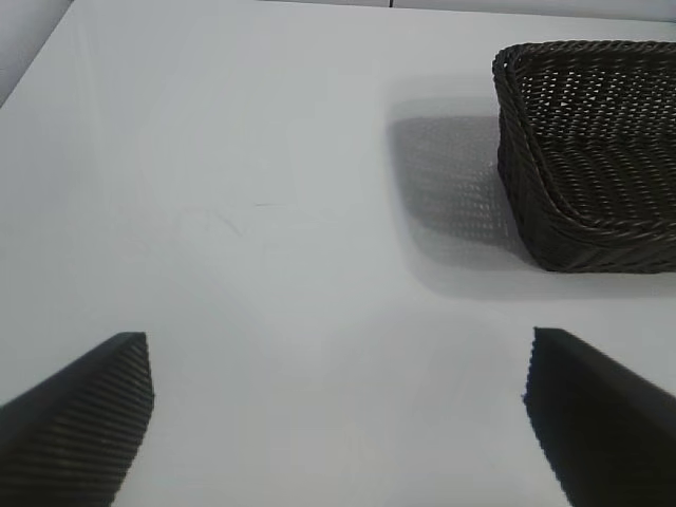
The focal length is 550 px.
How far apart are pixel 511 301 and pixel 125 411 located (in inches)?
13.95

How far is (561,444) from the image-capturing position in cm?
11.0

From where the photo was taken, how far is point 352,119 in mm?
539

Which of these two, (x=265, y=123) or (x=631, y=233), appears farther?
(x=265, y=123)

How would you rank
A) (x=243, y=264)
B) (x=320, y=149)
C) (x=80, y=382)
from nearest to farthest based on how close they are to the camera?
(x=80, y=382) → (x=243, y=264) → (x=320, y=149)

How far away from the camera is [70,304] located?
394 mm

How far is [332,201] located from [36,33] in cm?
41.6

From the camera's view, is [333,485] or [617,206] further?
[617,206]

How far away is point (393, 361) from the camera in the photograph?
38.2 centimetres

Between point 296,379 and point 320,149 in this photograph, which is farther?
point 320,149

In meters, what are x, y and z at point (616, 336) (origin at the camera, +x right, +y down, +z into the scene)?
(0.201, 0.071, 0.405)

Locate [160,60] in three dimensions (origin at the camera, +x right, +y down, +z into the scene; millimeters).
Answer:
(-194, -189, 577)

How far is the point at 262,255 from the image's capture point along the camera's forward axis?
0.432 m

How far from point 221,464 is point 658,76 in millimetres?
474

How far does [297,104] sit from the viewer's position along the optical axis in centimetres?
54.8

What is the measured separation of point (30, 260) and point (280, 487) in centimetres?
25.5

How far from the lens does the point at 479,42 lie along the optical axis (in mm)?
633

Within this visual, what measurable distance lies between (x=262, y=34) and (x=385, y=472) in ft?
1.586

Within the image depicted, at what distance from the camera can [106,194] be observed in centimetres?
46.0

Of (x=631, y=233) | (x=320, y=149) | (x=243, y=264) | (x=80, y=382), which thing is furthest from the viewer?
(x=320, y=149)

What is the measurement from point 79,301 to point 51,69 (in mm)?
292

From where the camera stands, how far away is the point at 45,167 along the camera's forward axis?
47.6cm

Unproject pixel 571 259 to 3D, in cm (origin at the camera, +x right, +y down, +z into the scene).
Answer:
(17.0, 1.4, 40.9)
